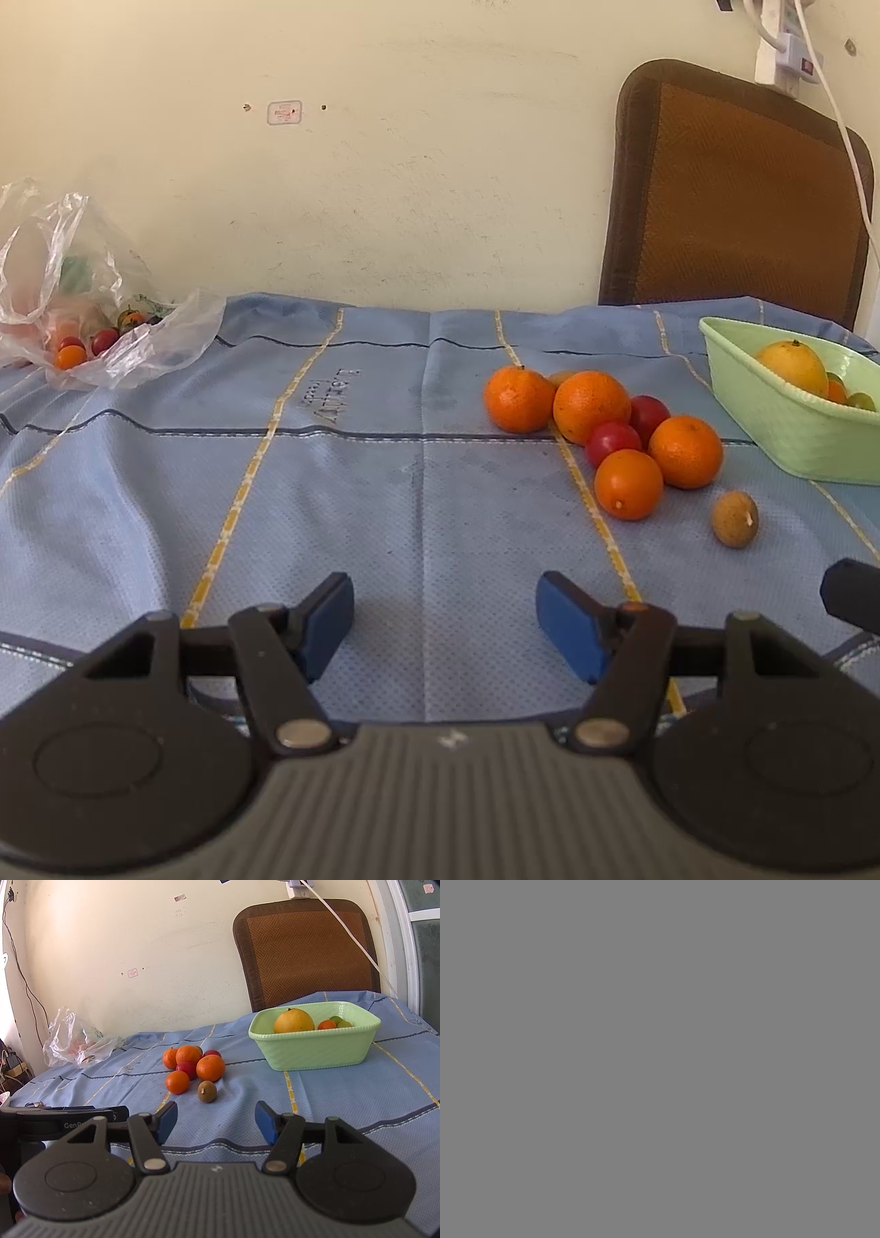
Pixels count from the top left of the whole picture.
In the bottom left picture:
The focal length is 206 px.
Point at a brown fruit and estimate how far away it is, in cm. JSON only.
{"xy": [207, 1091], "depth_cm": 21.9}
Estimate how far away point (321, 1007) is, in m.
0.329
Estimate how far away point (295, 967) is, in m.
0.447
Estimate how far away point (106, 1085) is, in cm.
33.6
